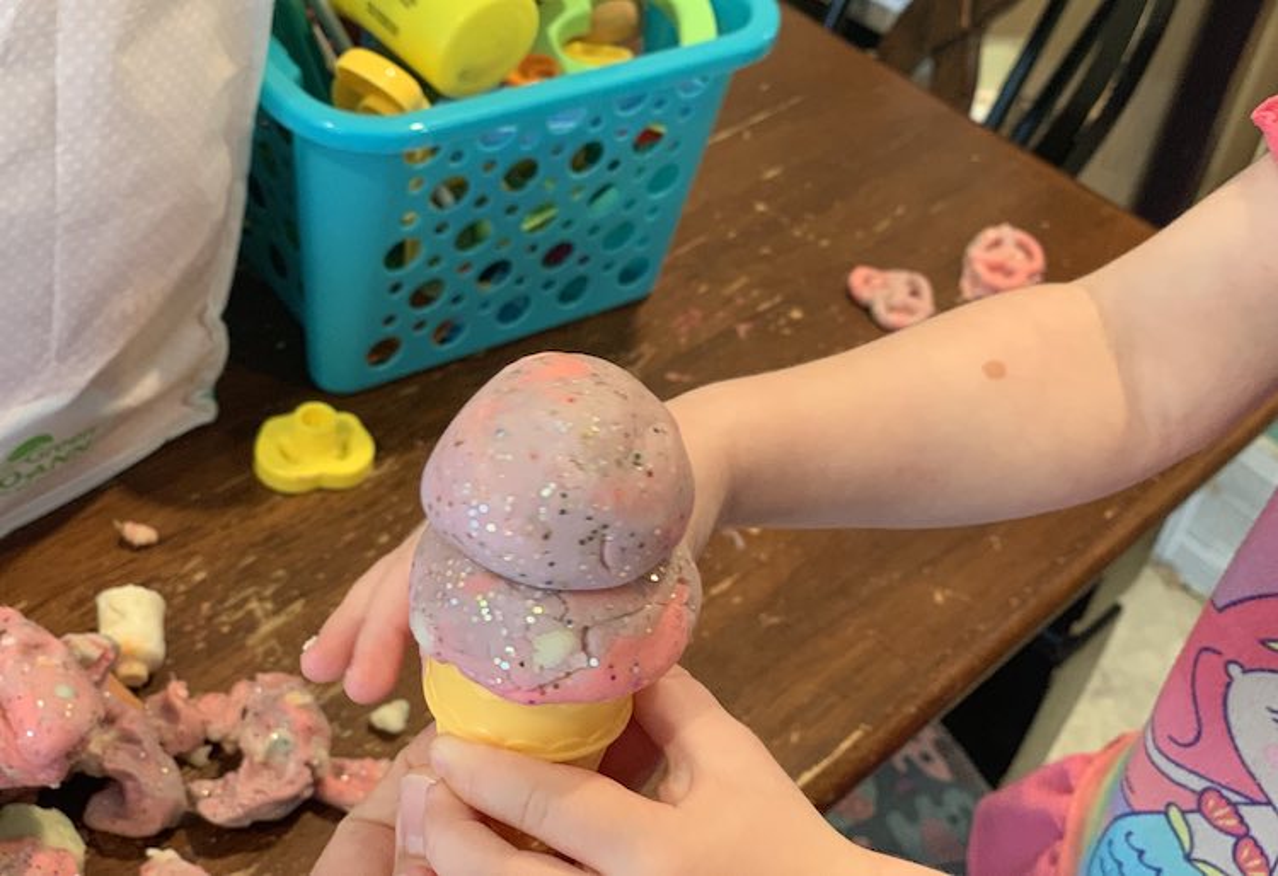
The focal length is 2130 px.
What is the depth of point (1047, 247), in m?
0.886
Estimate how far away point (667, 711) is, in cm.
53.0
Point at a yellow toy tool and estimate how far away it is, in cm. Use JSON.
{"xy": [312, 450], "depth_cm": 71.0}
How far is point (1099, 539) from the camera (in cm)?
75.5
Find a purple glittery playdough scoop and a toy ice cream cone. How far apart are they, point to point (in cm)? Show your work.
Purple glittery playdough scoop: pixel (552, 628), depth ~ 47.1 cm
Toy ice cream cone: pixel (522, 720), depth ~ 49.1 cm
Difference in the image plane ~ 2.4 cm
Depth difference = 49.1 - 47.1 = 2.0 cm
Distance = sqrt(difference in the image plane**2 + depth difference**2) = sqrt(2.4**2 + 2.0**2) = 3.1 cm
